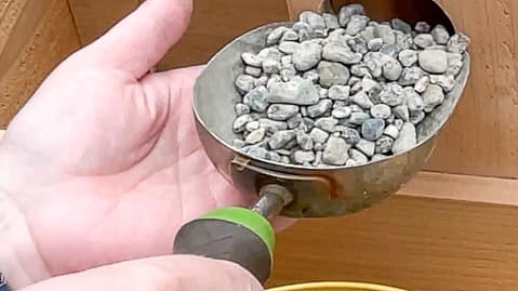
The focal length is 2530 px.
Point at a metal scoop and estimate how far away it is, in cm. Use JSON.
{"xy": [284, 177], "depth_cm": 84.9}
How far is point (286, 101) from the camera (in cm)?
86.6
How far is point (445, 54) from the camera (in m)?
0.881
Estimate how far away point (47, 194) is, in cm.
88.5
